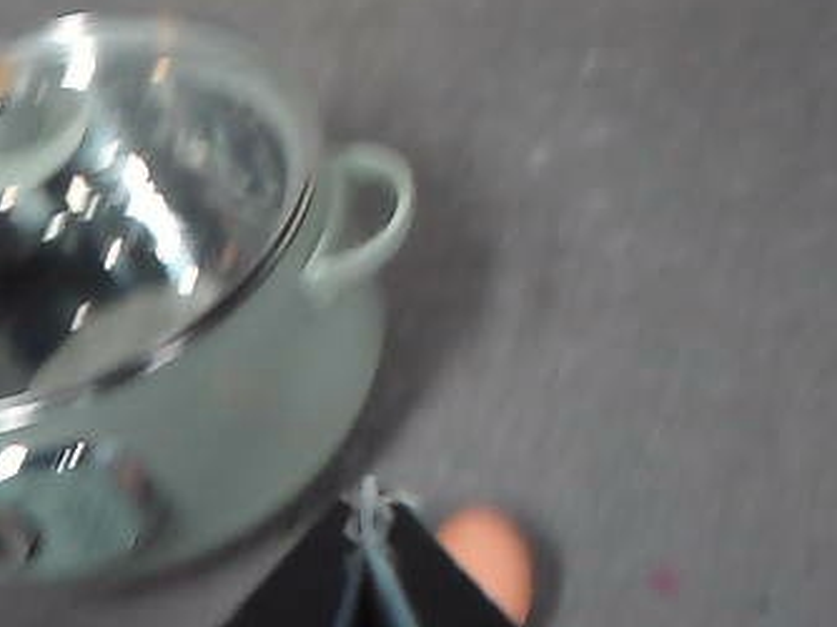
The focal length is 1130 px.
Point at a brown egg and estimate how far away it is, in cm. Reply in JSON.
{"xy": [484, 540], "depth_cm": 43.2}
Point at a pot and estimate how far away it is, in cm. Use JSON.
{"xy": [71, 302], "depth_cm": 55.7}
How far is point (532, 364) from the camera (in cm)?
52.7
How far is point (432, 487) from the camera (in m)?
0.494
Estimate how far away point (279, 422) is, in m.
0.445
